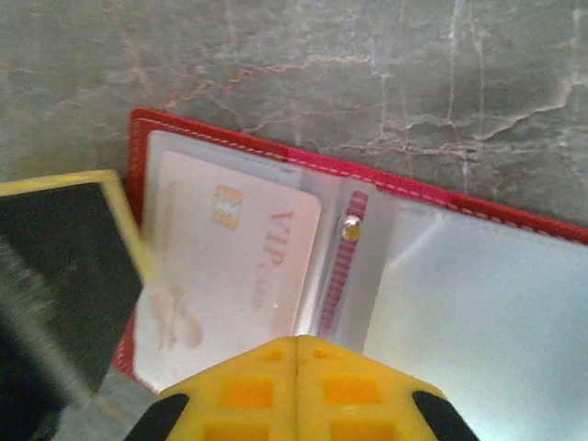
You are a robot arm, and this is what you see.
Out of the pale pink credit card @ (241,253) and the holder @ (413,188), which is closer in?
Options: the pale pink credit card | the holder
the holder
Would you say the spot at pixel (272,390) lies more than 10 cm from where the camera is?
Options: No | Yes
No
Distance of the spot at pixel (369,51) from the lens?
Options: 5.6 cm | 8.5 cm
8.5 cm
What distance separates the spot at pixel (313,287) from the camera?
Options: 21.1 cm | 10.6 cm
10.6 cm
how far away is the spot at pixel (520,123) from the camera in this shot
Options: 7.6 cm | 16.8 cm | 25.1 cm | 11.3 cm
7.6 cm
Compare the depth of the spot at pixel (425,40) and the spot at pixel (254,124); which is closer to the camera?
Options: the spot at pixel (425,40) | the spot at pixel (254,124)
the spot at pixel (425,40)
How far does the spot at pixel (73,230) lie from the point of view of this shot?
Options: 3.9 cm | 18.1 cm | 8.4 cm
8.4 cm
